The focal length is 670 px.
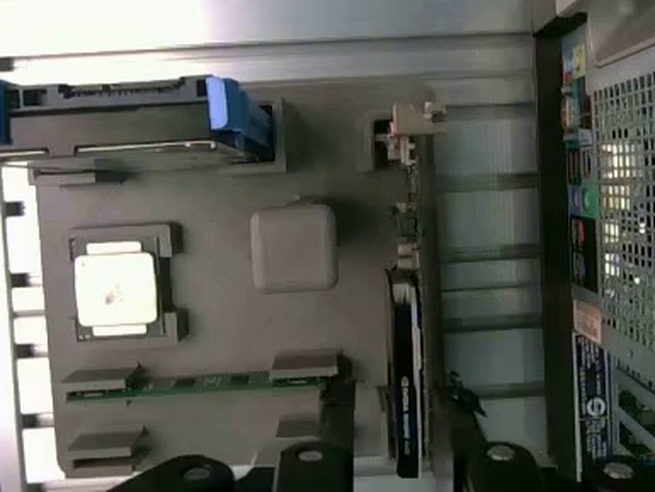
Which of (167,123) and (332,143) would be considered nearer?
(167,123)

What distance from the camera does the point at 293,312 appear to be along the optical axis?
1.230 feet

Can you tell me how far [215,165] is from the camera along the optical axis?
33.4 cm

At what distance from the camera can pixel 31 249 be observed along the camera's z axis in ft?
1.252

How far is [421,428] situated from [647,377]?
9.9 centimetres

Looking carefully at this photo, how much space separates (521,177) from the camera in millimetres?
370

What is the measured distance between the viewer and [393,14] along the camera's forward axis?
14.22 inches

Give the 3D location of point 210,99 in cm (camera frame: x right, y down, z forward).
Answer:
(-3.7, -4.6, 21.0)

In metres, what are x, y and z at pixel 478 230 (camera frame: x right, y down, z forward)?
(0.085, -0.009, 0.374)

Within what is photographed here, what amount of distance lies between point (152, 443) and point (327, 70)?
227 mm

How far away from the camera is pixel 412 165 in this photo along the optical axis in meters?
0.291

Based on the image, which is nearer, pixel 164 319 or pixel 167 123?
pixel 167 123

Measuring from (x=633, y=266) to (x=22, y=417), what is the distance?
0.334m

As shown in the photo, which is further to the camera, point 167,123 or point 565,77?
point 565,77

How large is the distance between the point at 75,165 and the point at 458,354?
22.5 cm

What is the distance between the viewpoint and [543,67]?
1.137ft

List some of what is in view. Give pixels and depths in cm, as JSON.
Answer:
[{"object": "gpu", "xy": [405, 354], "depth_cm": 30.0}]

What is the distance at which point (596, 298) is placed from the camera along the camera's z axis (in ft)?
1.069
